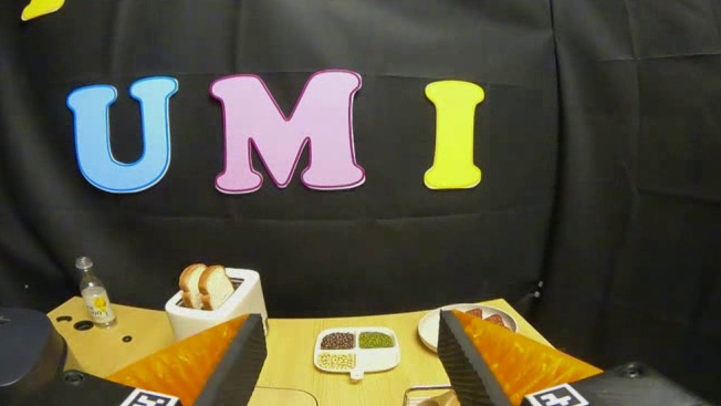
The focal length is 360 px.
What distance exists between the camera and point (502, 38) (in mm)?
854

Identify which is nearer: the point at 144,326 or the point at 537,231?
the point at 144,326

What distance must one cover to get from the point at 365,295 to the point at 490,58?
2.614 feet

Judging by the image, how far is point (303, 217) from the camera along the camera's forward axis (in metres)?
0.823

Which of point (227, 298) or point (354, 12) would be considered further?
point (354, 12)

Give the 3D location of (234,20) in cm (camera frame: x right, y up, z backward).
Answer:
(-30.4, 49.1, -70.8)

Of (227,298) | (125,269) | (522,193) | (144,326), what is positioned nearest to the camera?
(227,298)

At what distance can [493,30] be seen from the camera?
84.5 cm

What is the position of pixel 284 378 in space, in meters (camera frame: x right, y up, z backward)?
(-0.128, -0.357, -0.545)

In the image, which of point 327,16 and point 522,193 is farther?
point 522,193

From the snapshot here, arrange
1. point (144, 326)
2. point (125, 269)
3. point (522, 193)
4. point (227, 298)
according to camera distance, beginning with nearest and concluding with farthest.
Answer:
1. point (227, 298)
2. point (144, 326)
3. point (125, 269)
4. point (522, 193)

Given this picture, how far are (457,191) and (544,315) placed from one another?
1.864 ft

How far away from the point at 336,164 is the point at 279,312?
44.9 cm

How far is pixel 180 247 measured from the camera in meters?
0.776

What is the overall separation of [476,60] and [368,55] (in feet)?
0.990

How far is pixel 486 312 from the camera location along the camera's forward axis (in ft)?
2.347

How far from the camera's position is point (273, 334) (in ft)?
2.275

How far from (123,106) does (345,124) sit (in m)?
0.556

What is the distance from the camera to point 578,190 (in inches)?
34.76

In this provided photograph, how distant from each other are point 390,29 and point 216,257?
2.544ft

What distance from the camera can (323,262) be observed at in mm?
850

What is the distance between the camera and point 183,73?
70.7cm

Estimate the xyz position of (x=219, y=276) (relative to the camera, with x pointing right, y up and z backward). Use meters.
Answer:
(-0.244, -0.151, -0.576)
